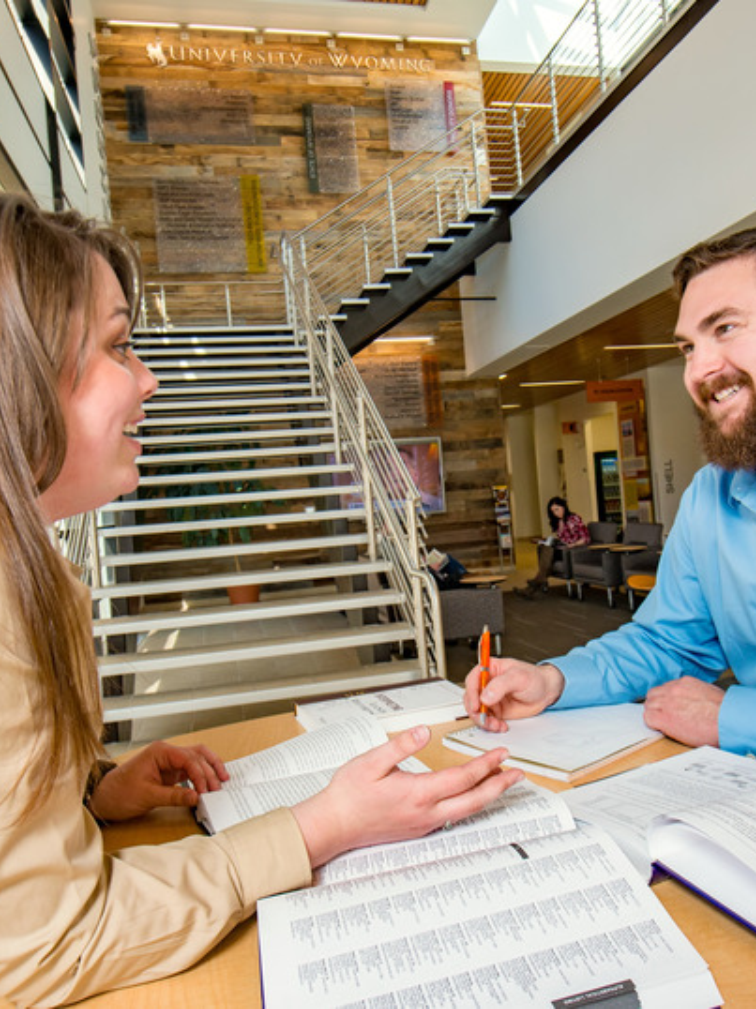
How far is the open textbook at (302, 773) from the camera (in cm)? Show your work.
Endpoints: (196, 810), (387, 736)
Actual size ≈ 28.9 cm
Size in the image = √((387 - 196)² + (810 - 736)²) = 205 px
Focal length ≈ 790 px
Distance from the camera = focal length · actual size / size in the image = 790 · 28.9 / 205 = 111.4 cm
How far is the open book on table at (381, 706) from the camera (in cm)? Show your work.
Endpoints: (298, 724), (463, 693)
Actual size ≈ 30.9 cm
Size in the image = √((463 - 298)² + (724 - 693)²) = 168 px
Distance from the camera = focal length · actual size / size in the image = 790 · 30.9 / 168 = 145.3 cm
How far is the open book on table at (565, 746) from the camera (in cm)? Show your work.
Endpoints: (462, 754), (657, 732)
Actual size ≈ 30.5 cm
Size in the image = √((657 - 462)² + (754 - 732)²) = 196 px
Distance from the camera = focal length · actual size / size in the image = 790 · 30.5 / 196 = 122.9 cm
